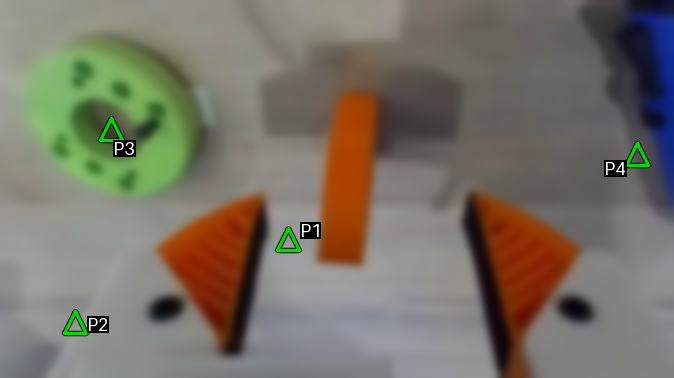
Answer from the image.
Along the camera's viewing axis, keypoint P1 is 31.2 cm out.
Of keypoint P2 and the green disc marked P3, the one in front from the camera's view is the green disc marked P3.
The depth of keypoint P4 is 24.5 cm.
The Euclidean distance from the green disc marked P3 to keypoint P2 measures 20.8 cm.
